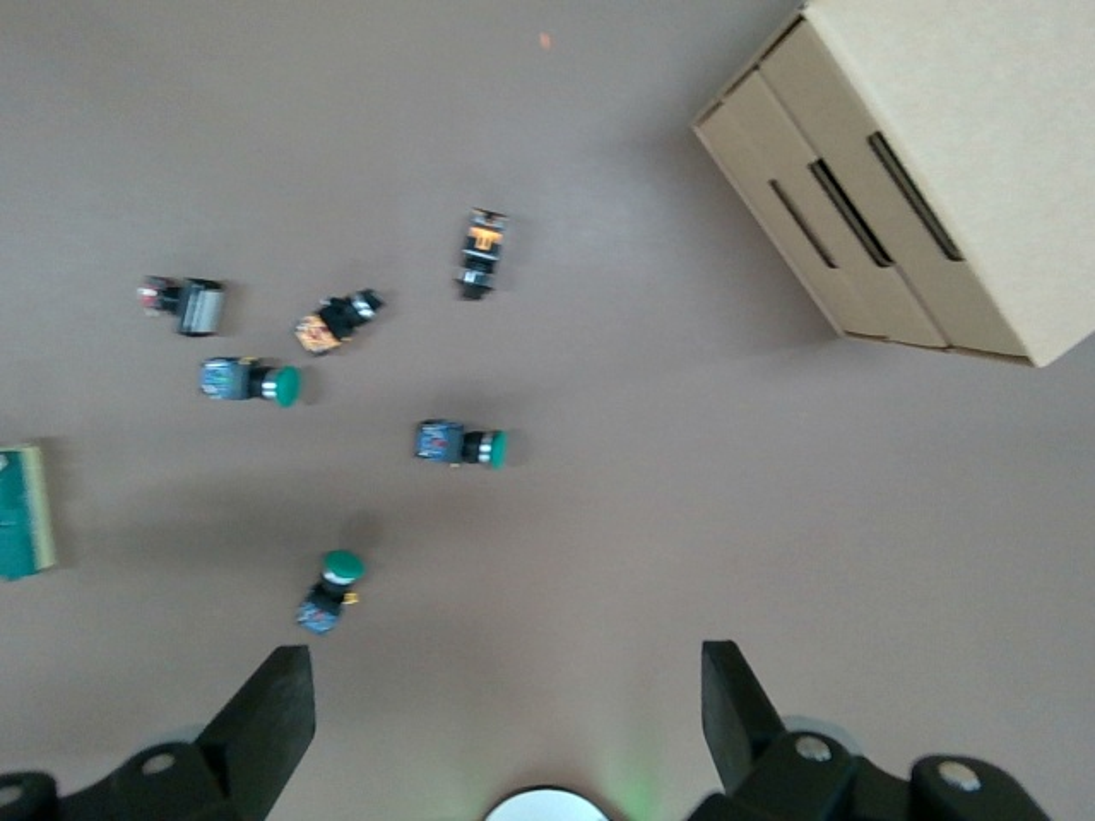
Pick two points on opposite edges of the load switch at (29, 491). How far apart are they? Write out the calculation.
True span ≈ 12.3 cm
Endpoints: (29, 445), (29, 575)
Span in the image = 575 - 445 = 130 px
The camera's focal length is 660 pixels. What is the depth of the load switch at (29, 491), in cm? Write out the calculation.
Distance from the camera = focal length × true span / span in the image = 660 × 12.3 / 130 = 62.4 cm
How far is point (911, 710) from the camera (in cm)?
70.3
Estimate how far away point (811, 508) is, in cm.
65.9
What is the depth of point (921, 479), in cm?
65.6
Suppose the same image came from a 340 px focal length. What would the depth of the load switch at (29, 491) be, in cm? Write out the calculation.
Distance from the camera = focal length × true span / span in the image = 340 × 12.3 / 130 = 32.2 cm
